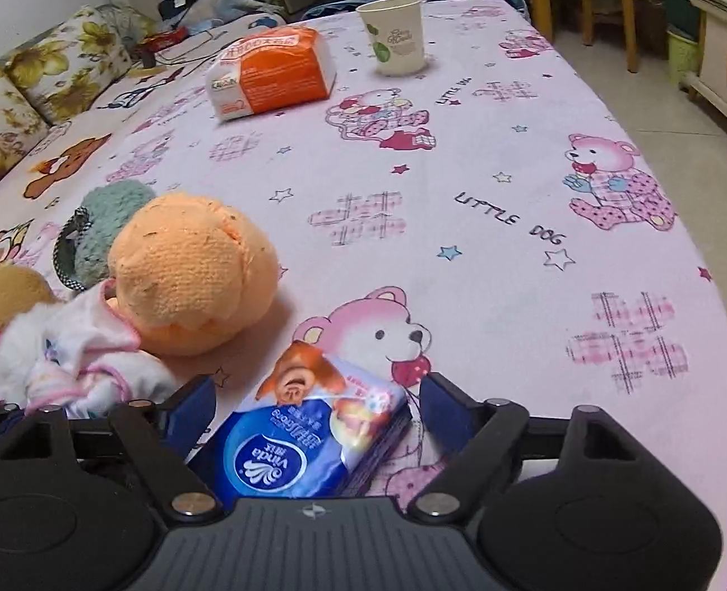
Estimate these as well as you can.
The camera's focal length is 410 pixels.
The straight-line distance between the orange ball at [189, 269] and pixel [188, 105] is 46.2 cm.
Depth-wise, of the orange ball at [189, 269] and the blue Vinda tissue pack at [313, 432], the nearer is the blue Vinda tissue pack.
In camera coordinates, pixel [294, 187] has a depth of 27.8 cm.
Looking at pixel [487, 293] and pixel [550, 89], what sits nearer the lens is pixel [487, 293].
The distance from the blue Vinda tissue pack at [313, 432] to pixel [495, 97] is 32.4 cm.
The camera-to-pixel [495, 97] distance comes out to 32.2 cm.
